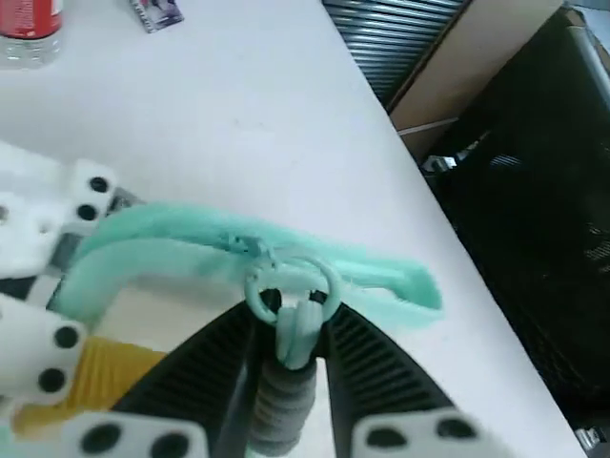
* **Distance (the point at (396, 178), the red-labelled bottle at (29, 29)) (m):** 0.376
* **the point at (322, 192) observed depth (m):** 0.446
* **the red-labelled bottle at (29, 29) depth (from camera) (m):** 0.315
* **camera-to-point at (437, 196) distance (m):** 0.726
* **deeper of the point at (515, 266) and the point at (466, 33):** point at (466, 33)
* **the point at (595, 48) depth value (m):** 0.453
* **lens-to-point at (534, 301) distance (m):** 0.588
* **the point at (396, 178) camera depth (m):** 0.512
